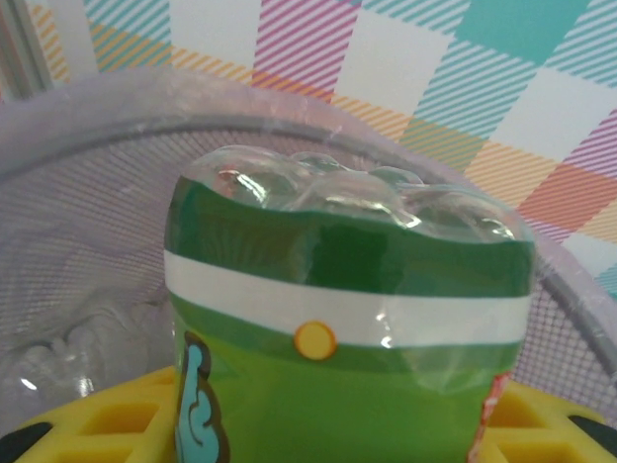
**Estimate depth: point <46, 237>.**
Around 6.1 in.

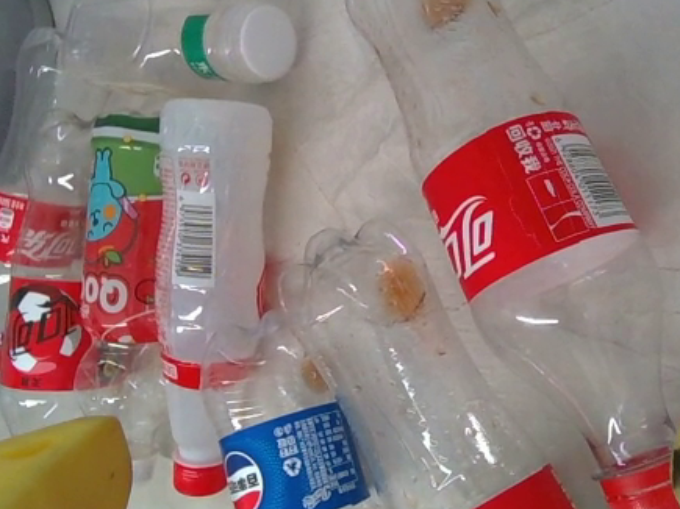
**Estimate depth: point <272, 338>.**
Around 11.0 in.

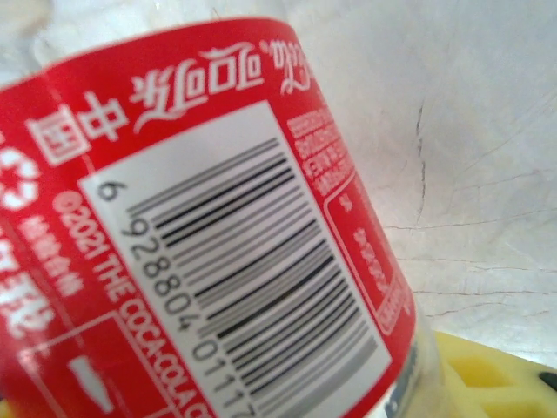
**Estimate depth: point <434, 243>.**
Around 5.2 in.

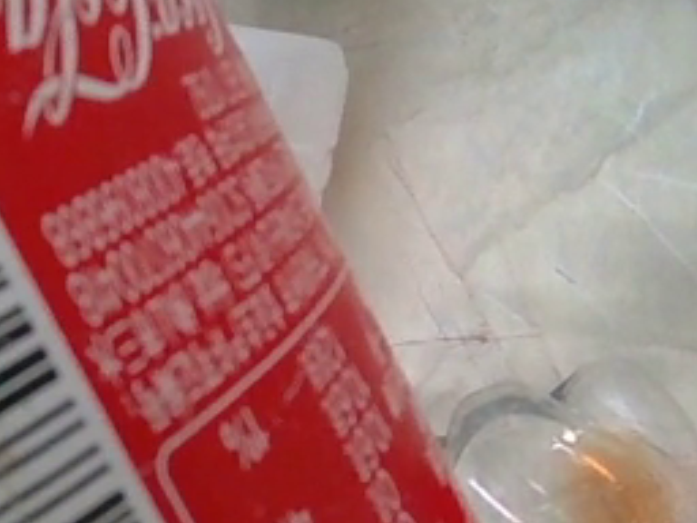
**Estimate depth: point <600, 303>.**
Around 9.4 in.

